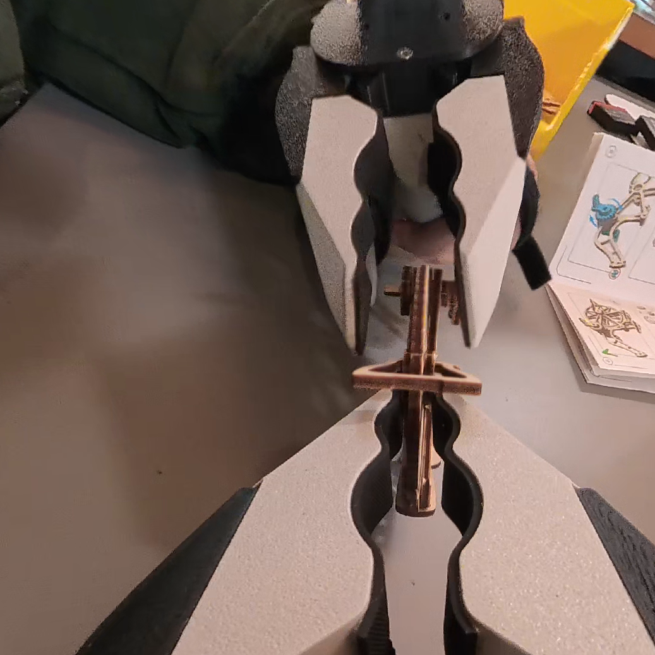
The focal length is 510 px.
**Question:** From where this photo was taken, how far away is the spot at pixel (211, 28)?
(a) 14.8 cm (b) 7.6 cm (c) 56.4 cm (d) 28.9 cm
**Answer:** (d) 28.9 cm

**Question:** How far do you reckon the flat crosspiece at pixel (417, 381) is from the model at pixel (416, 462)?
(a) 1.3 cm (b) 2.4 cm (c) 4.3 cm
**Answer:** (b) 2.4 cm

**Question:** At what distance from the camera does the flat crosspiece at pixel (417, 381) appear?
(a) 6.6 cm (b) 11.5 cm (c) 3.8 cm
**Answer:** (b) 11.5 cm

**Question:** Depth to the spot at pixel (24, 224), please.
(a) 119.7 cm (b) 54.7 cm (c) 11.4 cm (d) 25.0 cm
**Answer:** (d) 25.0 cm

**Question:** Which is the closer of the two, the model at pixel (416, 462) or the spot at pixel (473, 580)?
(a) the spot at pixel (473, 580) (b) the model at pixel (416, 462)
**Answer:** (a) the spot at pixel (473, 580)

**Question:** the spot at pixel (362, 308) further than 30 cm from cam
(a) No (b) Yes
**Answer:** (a) No

